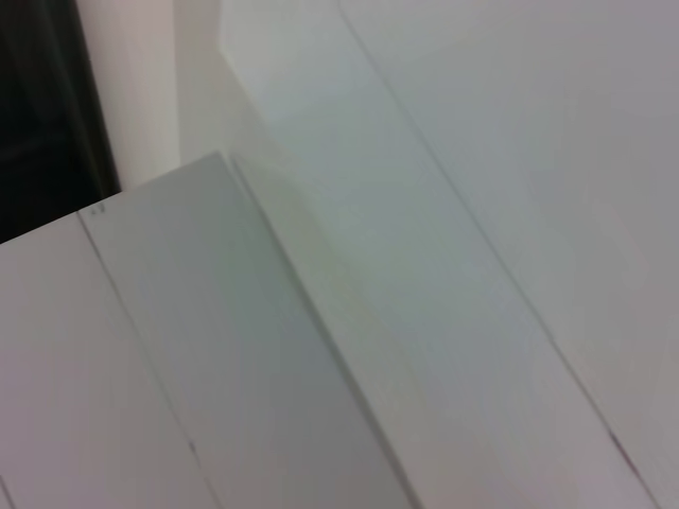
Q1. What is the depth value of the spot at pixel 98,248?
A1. Around 1469 mm

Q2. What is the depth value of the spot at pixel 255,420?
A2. Around 1387 mm

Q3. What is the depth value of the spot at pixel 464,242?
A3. Around 724 mm

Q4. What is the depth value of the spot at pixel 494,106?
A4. Around 582 mm

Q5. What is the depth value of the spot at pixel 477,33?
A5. Around 559 mm

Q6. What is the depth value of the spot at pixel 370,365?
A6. Around 1211 mm

